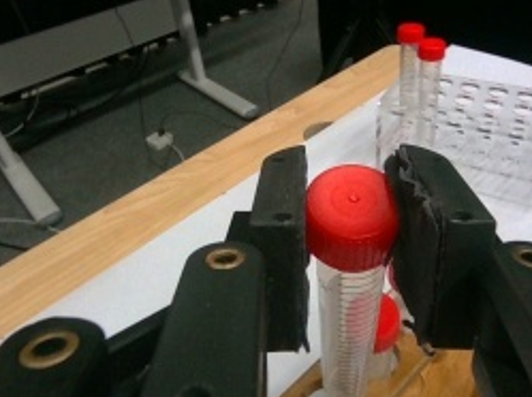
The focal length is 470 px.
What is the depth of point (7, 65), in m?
1.430
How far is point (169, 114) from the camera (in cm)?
176.2
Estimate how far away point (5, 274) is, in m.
0.397
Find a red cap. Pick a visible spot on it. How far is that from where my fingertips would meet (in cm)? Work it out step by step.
Where the fingertips would meet: pixel (347, 202), depth ≈ 11.4 cm
Red cap: pixel (353, 214), depth ≈ 8.4 cm
Forward = object depth − fingertip depth = 8.4 − 11.4 = -3.0 cm
Right of the fingertips ≈ -0.1 cm
Down from the fingertips ≈ 0.0 cm
Total distance = √(forward² + right² + down²) = √((-3.0)² + (-0.1)² + 0.0²) = 3.0 cm
